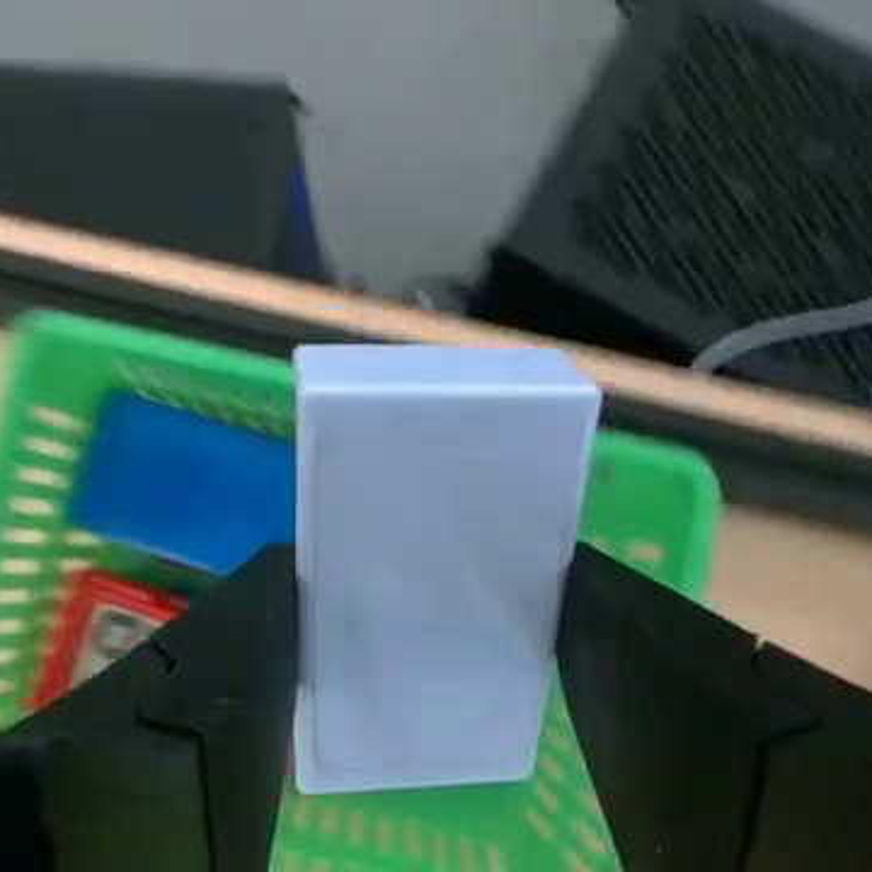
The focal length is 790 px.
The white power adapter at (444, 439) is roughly 1.3 inches across.
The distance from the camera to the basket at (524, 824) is 7.8 inches.
